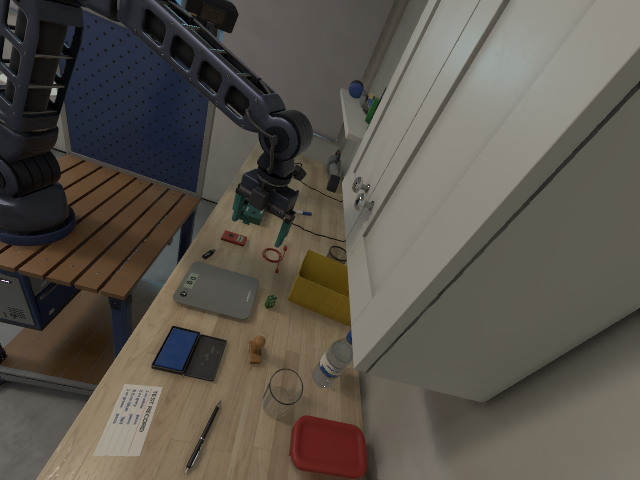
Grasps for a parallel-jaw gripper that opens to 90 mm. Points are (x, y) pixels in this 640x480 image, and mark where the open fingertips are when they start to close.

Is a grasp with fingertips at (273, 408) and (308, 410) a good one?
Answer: No

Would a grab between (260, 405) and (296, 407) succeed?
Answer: Yes

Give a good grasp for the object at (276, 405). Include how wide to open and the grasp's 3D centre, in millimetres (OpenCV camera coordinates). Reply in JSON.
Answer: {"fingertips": [[258, 393], [292, 414]], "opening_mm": 89, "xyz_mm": [-100, 368, 638]}

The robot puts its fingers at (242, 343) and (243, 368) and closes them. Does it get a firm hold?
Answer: No

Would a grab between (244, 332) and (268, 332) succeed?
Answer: No

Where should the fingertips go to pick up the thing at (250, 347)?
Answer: [[251, 337], [265, 352]]

